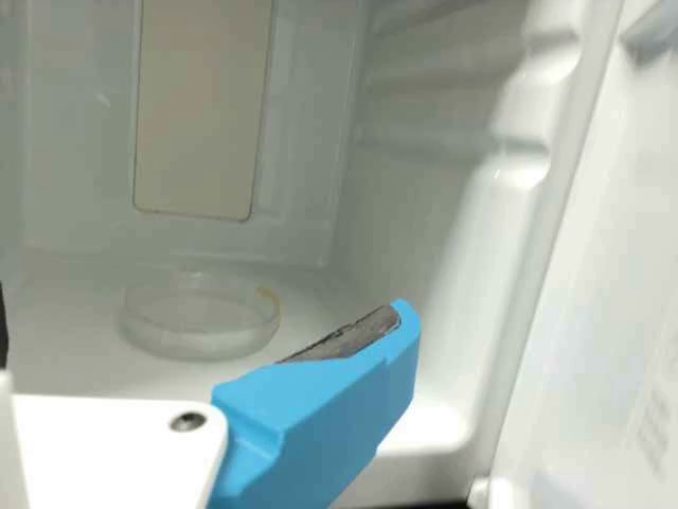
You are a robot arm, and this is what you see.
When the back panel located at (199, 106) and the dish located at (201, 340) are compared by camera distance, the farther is the back panel.
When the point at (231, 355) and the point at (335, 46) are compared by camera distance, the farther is the point at (335, 46).
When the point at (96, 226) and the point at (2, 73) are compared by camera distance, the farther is the point at (96, 226).
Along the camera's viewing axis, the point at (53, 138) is 38.3 cm out.
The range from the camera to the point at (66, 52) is 37.0 cm.
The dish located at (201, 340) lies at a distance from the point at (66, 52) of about 26.4 cm.
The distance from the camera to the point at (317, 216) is 43.9 cm.
